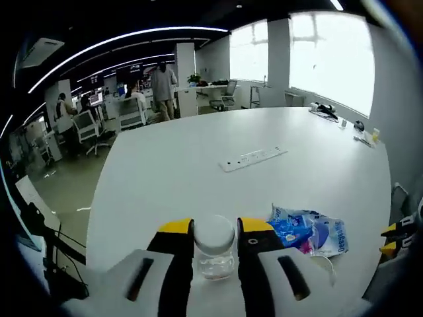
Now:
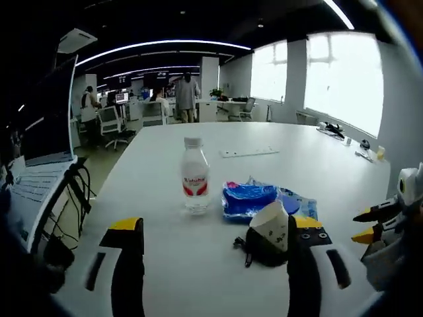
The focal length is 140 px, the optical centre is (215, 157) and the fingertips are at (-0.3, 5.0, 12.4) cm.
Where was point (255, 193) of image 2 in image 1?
[285, 236]
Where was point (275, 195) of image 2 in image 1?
[310, 235]
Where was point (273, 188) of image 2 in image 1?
[303, 221]
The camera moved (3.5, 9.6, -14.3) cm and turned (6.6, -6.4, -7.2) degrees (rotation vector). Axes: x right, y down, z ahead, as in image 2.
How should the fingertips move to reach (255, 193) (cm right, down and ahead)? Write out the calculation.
Same point in image 1: (285, 236)
Lens distortion: too large to triangulate
Estimated depth ≈ 31.3 cm
Right of the camera ≈ 9.4 cm
Down from the camera ≈ 8.7 cm
Offset = (right, down, depth) - fingertips = (9.4, 8.7, 31.3) - (-0.3, 5.0, 12.4) = (9.7, 3.7, 18.9) cm
Would closing now pinch that exact spot? no
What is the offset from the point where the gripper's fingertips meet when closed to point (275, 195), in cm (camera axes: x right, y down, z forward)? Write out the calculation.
Same point in image 1: (310, 235)
Lens distortion: too large to triangulate
Estimated depth ≈ 28.7 cm
Right of the camera ≈ 13.4 cm
Down from the camera ≈ 8.6 cm
Offset = (right, down, depth) - fingertips = (13.4, 8.6, 28.7) - (-0.3, 5.0, 12.4) = (13.7, 3.6, 16.3) cm
Would closing now pinch that exact spot? no
